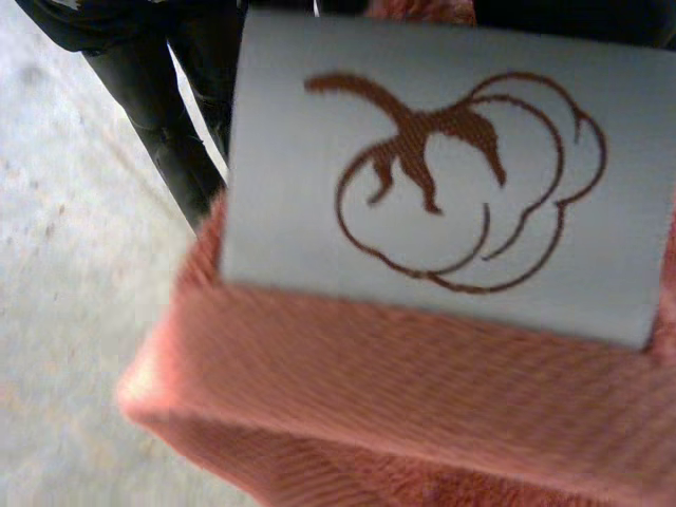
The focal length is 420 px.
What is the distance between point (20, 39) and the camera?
0.754 meters

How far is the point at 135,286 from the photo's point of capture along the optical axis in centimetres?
66.9

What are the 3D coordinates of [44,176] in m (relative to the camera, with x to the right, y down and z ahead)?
(-0.492, -0.134, 0.687)

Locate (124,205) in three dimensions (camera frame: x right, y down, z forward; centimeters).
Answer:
(-36.7, -8.8, 70.4)

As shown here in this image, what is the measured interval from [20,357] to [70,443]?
0.476ft

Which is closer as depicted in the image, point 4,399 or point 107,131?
point 4,399

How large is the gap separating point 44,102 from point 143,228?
29.4cm

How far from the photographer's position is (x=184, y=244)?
708 mm

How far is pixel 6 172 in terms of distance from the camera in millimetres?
674

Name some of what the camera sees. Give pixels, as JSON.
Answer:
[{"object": "white label", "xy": [444, 170]}, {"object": "towel", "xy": [401, 392]}]

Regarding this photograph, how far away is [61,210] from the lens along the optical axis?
677 mm

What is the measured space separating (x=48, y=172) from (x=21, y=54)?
247mm

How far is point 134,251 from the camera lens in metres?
0.685

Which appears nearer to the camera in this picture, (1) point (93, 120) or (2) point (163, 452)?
(2) point (163, 452)

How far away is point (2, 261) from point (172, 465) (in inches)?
16.00

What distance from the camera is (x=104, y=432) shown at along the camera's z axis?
1.953 feet

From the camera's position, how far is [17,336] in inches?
23.88
